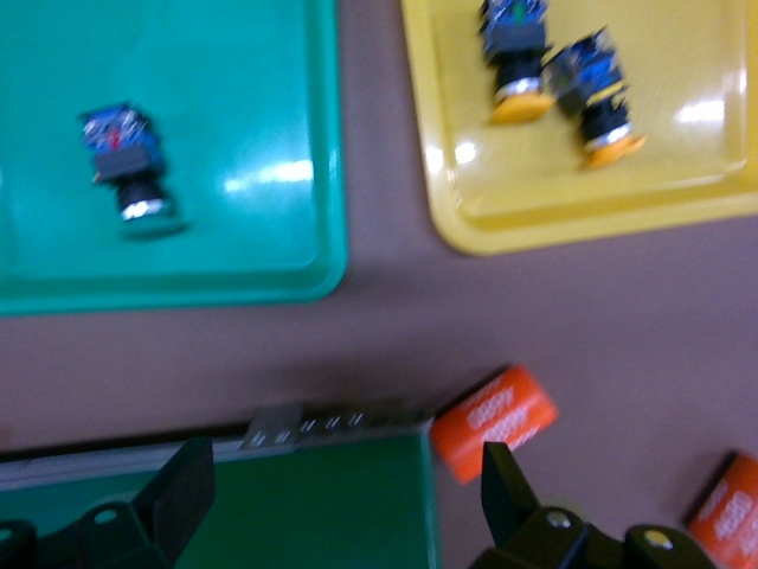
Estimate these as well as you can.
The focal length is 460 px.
offset from gripper axis to the yellow tray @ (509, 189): right: 4.1 inches, then up: 4.3 inches
the yellow tray z-depth: 12.8 inches
